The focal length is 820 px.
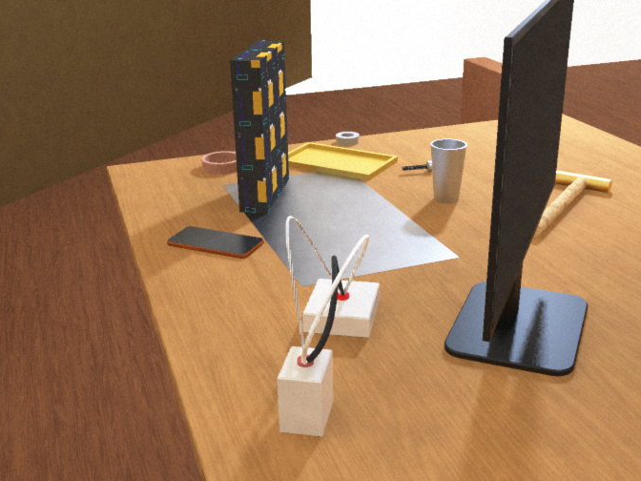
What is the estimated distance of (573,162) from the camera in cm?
180.3

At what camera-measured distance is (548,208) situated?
1.491 m

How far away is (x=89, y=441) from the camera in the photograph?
2382 mm

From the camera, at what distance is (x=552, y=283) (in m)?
1.272

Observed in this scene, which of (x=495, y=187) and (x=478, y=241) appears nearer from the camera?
(x=495, y=187)

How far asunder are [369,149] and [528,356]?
944 millimetres

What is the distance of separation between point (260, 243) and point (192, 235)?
0.427 feet

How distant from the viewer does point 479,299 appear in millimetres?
1210

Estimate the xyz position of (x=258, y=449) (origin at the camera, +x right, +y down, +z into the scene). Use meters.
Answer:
(-0.070, 0.234, 0.916)

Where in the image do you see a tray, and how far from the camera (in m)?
(340, 160), 1.836 m

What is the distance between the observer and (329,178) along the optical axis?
5.691ft

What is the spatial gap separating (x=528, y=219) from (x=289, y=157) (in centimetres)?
89.3

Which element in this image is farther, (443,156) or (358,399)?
(443,156)

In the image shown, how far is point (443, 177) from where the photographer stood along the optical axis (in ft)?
5.141

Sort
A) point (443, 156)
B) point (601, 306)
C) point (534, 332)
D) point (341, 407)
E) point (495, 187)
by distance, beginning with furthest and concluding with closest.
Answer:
point (443, 156) → point (601, 306) → point (534, 332) → point (341, 407) → point (495, 187)

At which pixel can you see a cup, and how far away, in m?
(447, 169), 1.557 m

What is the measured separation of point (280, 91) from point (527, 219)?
0.719 meters

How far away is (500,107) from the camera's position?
777 mm

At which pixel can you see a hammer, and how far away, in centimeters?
(570, 195), 156.2 centimeters

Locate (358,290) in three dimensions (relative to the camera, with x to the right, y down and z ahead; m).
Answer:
(0.055, 0.073, 1.194)
